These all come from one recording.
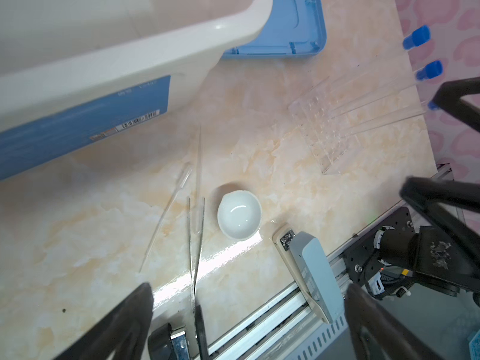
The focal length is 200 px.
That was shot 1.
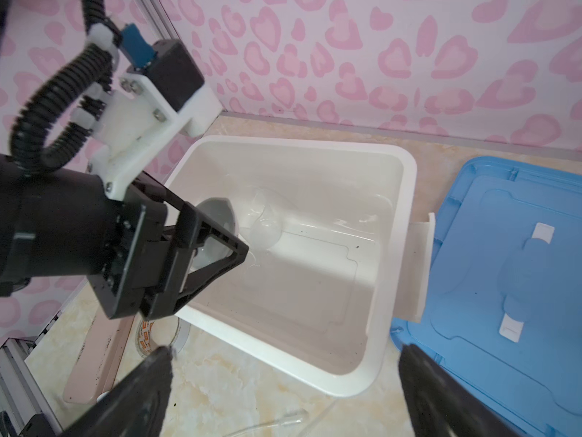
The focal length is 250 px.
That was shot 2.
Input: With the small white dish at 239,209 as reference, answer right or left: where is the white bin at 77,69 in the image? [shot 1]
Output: Left
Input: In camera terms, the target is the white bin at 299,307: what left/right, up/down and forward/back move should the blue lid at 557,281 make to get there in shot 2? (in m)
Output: 0.315 metres to the left, 0.057 metres down, 0.081 metres forward
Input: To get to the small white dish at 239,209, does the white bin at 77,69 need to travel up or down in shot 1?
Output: Down
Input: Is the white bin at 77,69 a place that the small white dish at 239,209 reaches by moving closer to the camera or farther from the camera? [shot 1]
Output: Closer
